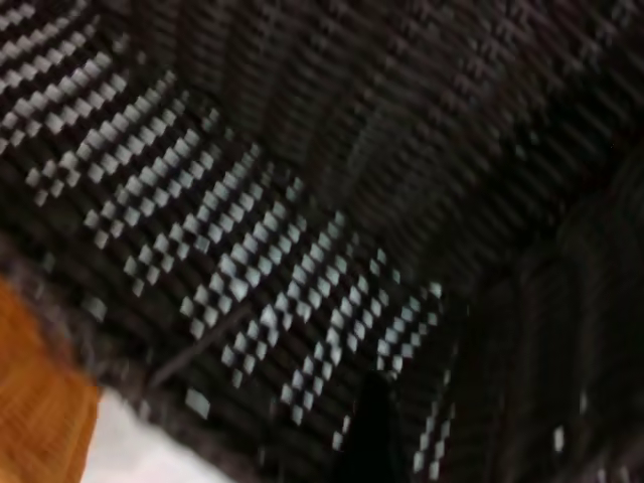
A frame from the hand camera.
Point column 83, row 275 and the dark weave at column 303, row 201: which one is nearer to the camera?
Point column 83, row 275

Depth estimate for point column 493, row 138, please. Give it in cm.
19.9 centimeters

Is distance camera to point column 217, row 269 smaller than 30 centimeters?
Yes

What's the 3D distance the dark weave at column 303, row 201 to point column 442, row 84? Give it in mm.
73 millimeters

